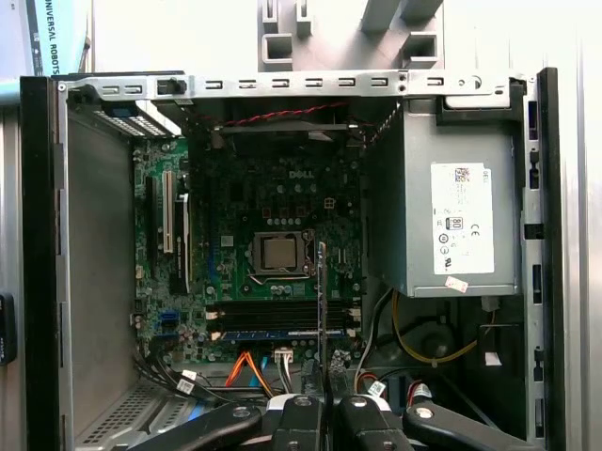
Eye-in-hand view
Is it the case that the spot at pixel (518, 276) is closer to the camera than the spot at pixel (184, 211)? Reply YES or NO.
YES
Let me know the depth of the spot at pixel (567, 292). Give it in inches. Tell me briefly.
Maybe 16.4 inches.
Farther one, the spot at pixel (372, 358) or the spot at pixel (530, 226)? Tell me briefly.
The spot at pixel (372, 358) is farther.
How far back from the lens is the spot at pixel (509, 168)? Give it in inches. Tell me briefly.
I'd say 10.3 inches.
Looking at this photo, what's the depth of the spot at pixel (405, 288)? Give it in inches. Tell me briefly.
Around 10.4 inches.
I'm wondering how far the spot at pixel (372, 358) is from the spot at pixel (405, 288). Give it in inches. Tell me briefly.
They're about 7.1 inches apart.
